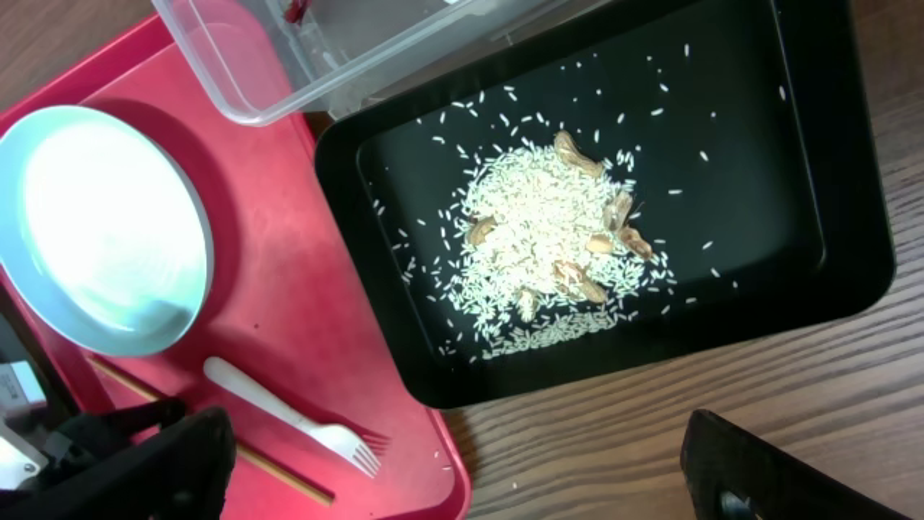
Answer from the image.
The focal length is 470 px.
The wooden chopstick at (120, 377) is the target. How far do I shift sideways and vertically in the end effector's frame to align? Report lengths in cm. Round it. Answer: 28cm to the left, 18cm down
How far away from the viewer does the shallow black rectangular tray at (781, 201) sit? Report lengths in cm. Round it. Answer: approximately 26cm
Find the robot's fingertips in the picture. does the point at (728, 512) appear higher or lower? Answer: lower
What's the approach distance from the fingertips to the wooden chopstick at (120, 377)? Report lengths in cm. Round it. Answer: approximately 24cm
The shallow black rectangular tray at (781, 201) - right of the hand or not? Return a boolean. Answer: true
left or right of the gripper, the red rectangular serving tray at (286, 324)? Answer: left
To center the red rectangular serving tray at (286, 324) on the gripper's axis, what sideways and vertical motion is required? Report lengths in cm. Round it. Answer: 13cm to the left, 12cm down
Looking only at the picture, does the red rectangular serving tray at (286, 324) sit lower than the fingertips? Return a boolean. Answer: false
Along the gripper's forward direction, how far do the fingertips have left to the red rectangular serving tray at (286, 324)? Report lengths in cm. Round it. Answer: approximately 22cm
